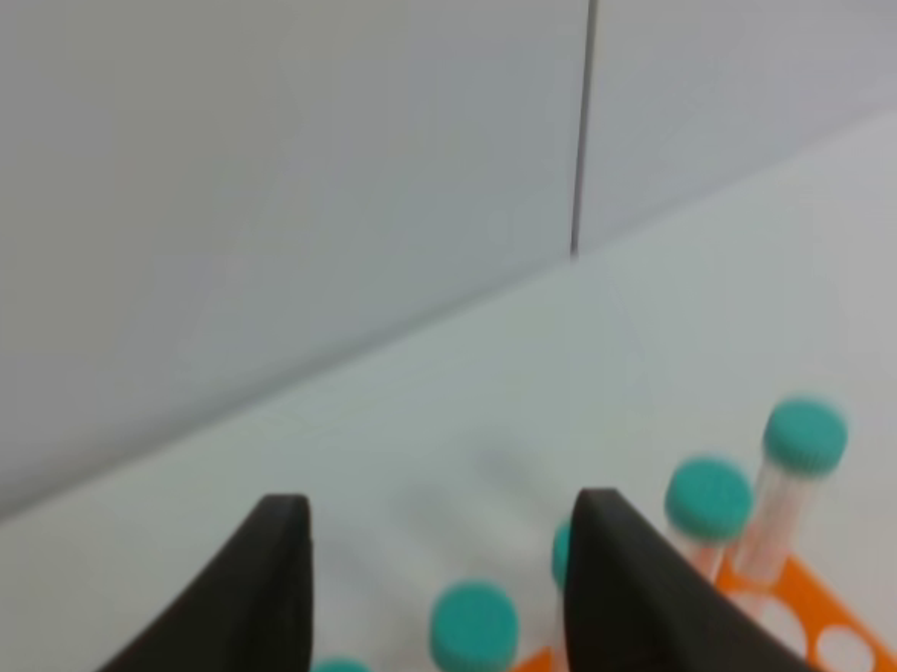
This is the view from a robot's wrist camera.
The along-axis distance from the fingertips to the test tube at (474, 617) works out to 58 mm.
